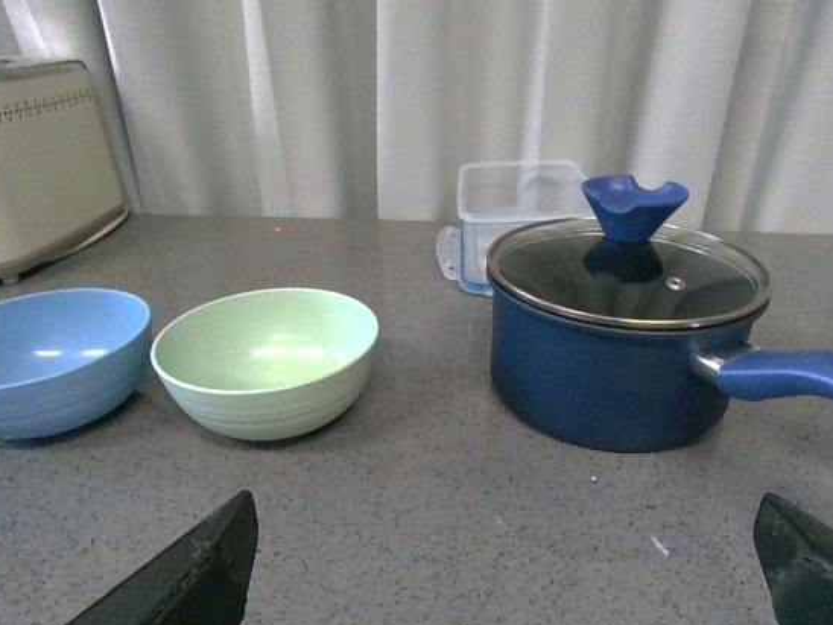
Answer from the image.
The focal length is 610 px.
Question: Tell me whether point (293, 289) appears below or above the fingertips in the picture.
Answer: Above.

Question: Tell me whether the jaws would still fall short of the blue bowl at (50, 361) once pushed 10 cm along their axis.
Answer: Yep.

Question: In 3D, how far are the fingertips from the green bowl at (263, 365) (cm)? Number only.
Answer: 34.4

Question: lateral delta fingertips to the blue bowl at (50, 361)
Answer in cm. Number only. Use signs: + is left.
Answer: 28.2

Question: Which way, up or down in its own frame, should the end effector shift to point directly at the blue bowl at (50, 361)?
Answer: down

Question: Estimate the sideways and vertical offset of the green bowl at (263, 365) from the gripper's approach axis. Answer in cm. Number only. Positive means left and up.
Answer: (13.3, -13.5)

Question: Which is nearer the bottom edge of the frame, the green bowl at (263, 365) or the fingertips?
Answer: The fingertips.

